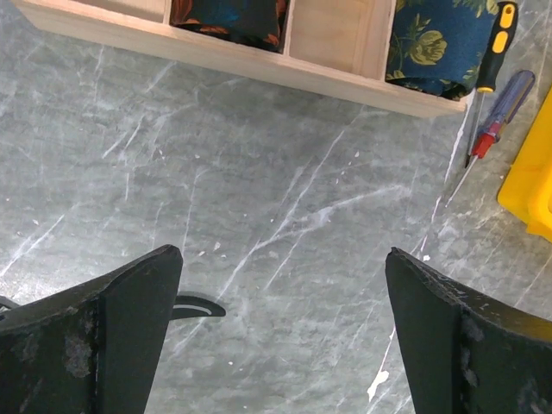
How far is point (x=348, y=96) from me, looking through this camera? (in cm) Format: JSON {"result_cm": 30.2}
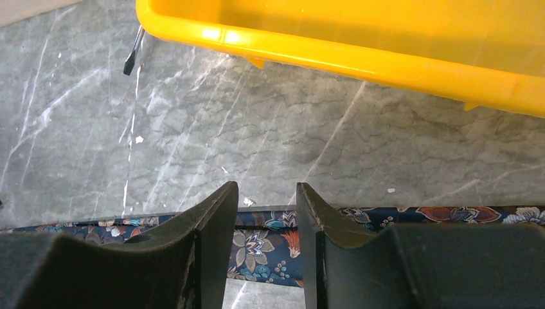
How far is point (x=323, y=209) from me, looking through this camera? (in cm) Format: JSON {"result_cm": 10.1}
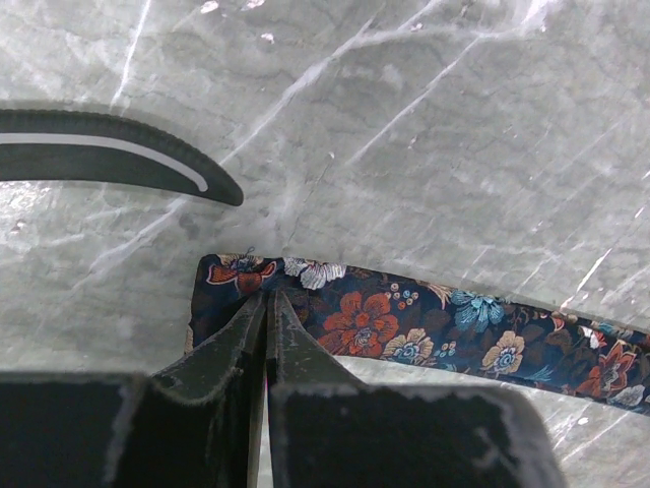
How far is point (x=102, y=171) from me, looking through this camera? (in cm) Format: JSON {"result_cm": 11.0}
